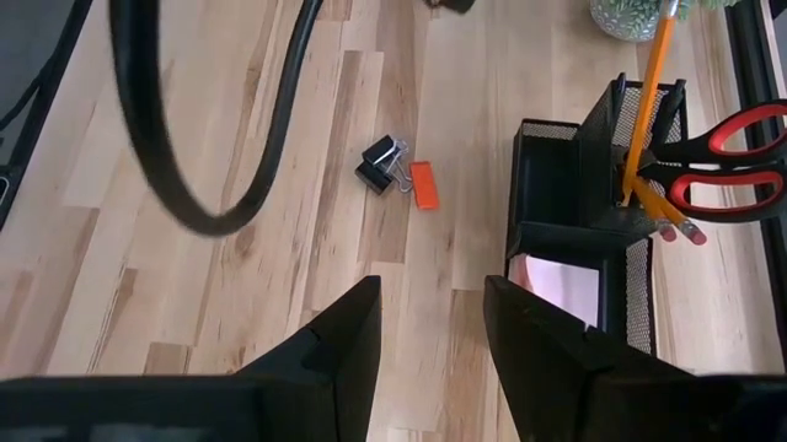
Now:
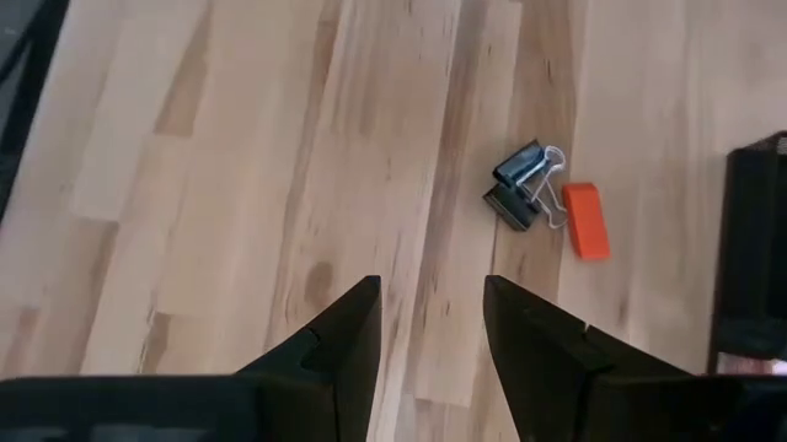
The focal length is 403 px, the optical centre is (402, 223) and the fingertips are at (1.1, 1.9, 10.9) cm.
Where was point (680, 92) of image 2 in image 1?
[484, 100]
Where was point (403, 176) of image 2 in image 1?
[304, 165]
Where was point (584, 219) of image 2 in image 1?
[422, 184]
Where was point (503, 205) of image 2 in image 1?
[369, 179]
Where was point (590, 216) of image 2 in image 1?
[426, 182]
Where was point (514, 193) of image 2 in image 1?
[375, 170]
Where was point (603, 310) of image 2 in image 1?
[437, 243]
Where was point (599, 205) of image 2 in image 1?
[432, 175]
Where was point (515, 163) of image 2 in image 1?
[377, 151]
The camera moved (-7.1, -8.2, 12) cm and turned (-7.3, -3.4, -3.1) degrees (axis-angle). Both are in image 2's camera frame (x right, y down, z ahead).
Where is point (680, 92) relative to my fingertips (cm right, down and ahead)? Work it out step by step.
Same point in image 1: (484, 100)
Lens distortion: small
Corrected for the turn = (484, 100) rotated by (7.3, 3.4, 3.1) degrees = (522, 45)
Shift in x = 522 - 680 = -158 px
Pixels from centre = 522 - 402 = 120 px
Depth = (focal length * move right - pixels from centre * move ahead) / shift = (403 * (-7.1) - 120 * 12) / (-158) = (-2861.3 - 1440) / (-158) = -4301.3 / (-158) = 27.2 cm
Right of the camera ≈ 19.0 cm
Down from the camera ≈ -9.0 cm
Offset = (right, down, depth) - fingertips = (19.0, -9.0, 27.2) - (1.1, 1.9, 10.9) = (17.9, -10.9, 16.3) cm
If I closed now, would that point be between the fingertips? no
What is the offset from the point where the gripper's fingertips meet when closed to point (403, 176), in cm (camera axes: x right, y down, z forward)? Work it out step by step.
Same point in image 1: (304, 165)
Lens distortion: small
Corrected for the turn = (304, 165) rotated by (7.3, 3.4, 3.1) degrees = (331, 108)
Shift in x = 331 - 403 = -72 px
Pixels from centre = 331 - 402 = -71 px
Depth = (focal length * move right - pixels from centre * move ahead) / shift = (403 * (-7.1) - (-71) * 12) / (-72) = (-2861.3 - (-852)) / (-72) = -2009.3 / (-72) = 27.9 cm
Right of the camera = (x - centre x) * depth / focal length = (403 - 402) * 27.9 / 403 = 0.1 cm
Down from the camera = (y - centre y) * depth / focal length = (176 - 223) * 27.9 / 403 = -3.3 cm
Offset = (right, down, depth) - fingertips = (0.1, -3.3, 27.9) - (1.1, 1.9, 10.9) = (-1.0, -5.2, 17.0) cm
If I closed now, would that point be between the fingertips? no
